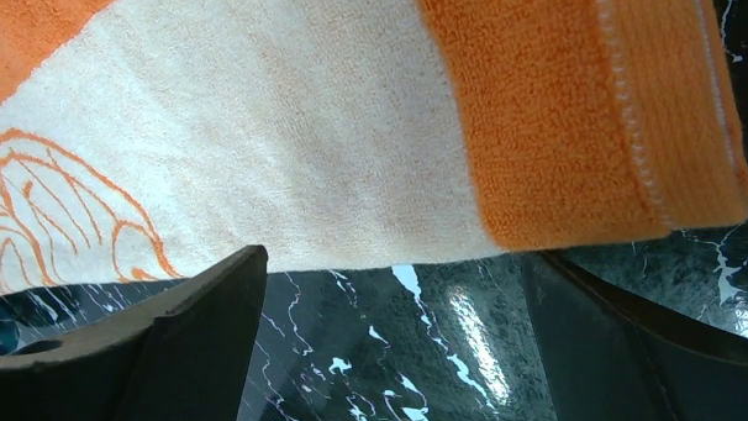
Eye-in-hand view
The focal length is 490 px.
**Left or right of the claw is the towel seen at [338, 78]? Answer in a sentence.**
To center on the towel seen at [338, 78], the arm must translate left.

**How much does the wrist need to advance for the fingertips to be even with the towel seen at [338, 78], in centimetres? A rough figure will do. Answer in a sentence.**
The fingertips would come level with the towel seen at [338, 78] after a forward move of 3 centimetres.

